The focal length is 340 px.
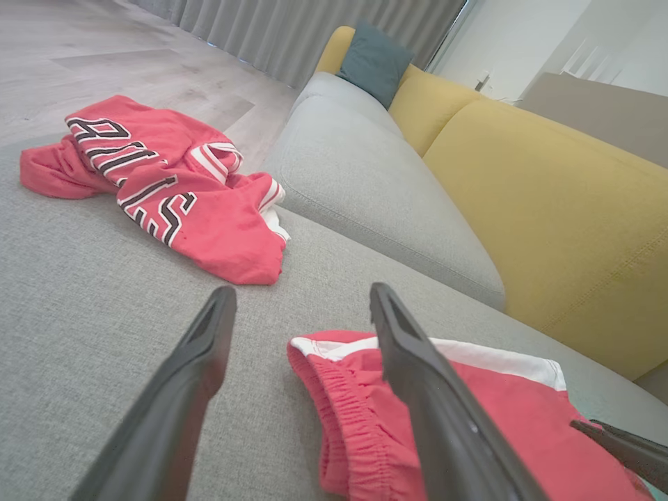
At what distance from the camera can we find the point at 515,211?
2.946ft

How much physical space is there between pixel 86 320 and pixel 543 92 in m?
1.940

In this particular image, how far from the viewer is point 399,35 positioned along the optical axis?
3333mm

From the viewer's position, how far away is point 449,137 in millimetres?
1477

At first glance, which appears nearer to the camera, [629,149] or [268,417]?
[268,417]

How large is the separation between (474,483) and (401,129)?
218.0 cm

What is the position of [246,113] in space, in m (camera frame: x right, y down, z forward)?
(-0.518, -0.810, 1.998)

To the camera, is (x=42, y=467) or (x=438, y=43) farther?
(x=438, y=43)

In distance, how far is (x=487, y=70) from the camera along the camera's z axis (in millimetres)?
2209

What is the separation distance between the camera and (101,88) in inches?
51.95

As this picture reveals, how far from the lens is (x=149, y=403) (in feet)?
0.197

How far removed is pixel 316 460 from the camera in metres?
0.186

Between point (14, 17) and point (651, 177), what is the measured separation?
2474mm

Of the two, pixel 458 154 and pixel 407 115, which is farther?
pixel 407 115

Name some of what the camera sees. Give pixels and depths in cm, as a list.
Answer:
- waistband (342, 410): 16.4 cm
- teal pillow (375, 60): 252.5 cm

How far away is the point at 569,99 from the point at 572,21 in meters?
0.499

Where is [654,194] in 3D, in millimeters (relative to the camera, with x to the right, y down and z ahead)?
(567, -99, 634)

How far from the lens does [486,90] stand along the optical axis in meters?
2.102
